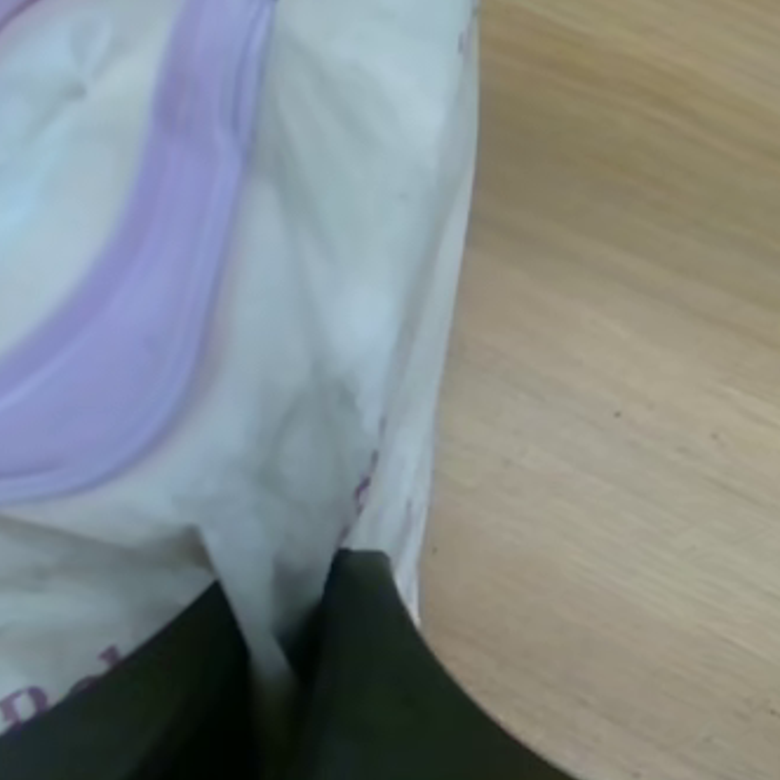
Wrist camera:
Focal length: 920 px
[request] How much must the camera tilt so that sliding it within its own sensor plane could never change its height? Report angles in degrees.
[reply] Approx. 29°
